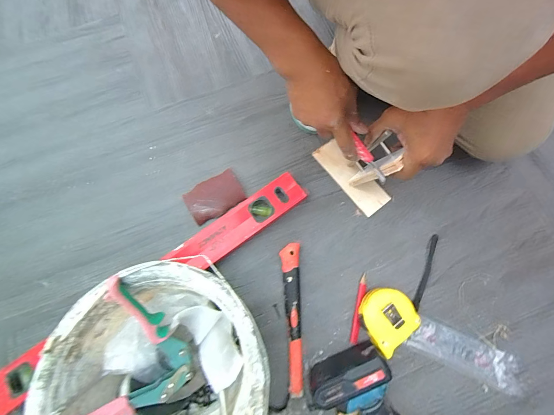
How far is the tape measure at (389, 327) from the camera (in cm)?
42.4
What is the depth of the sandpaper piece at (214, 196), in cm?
50.5
